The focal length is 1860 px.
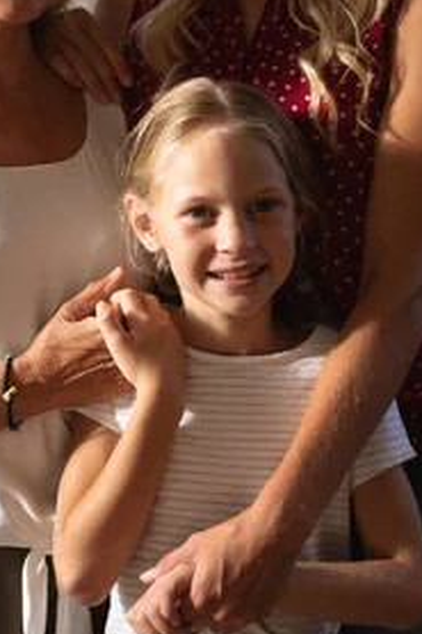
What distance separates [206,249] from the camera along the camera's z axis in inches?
60.6

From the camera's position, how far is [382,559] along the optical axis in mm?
1566

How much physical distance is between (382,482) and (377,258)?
0.19 metres

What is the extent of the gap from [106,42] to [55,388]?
0.35 metres

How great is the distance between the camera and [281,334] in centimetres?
162

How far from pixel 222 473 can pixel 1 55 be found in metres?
0.42

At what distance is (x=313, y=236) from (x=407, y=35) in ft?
0.62

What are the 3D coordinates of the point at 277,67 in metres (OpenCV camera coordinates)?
(0.06, -0.22, 1.65)

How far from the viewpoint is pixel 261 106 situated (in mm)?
1572

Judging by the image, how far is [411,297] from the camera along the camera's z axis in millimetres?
1550

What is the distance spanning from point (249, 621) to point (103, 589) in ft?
0.43

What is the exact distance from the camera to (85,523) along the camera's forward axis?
4.92 feet

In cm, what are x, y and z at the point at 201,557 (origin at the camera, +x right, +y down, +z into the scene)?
(-1, 19, 146)

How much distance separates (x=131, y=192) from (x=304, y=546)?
0.33 metres

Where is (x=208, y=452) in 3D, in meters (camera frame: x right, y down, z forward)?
(0.00, 0.11, 1.55)

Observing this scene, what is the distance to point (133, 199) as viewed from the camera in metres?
1.59

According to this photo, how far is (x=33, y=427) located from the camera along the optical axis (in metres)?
1.57

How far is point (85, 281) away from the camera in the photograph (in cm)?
160
